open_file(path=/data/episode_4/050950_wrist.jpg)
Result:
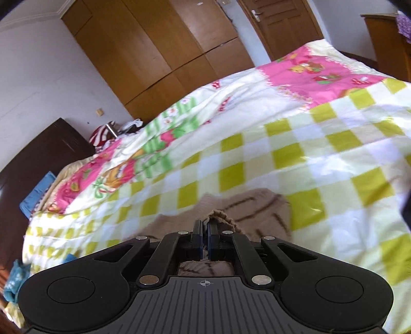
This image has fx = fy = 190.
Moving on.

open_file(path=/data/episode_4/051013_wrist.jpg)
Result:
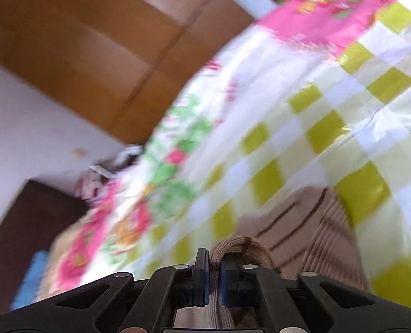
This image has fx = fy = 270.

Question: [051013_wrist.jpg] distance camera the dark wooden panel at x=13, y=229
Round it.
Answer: 50 in

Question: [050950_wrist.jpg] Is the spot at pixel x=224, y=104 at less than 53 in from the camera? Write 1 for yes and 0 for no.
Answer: 1

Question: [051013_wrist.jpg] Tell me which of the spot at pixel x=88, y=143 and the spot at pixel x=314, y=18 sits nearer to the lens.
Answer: the spot at pixel x=314, y=18

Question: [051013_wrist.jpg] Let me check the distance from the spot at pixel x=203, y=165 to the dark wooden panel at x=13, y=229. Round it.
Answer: 54 in

